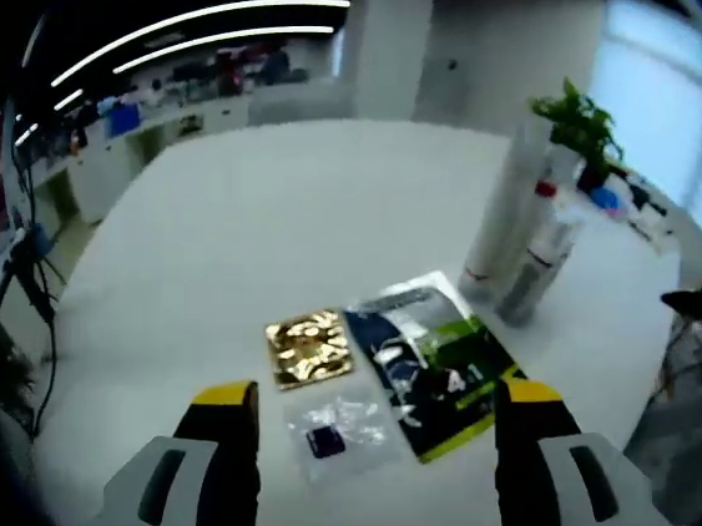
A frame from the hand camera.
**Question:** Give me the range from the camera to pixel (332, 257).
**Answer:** The depth is 296 mm.

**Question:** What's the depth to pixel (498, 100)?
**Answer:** Its depth is about 2017 mm.

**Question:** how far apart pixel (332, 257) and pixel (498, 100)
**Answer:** About 2823 mm apart.

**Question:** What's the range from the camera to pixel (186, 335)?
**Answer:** Maybe 203 mm.

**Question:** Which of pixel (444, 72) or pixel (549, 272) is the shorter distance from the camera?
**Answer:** It looks like pixel (549, 272) is nearer.

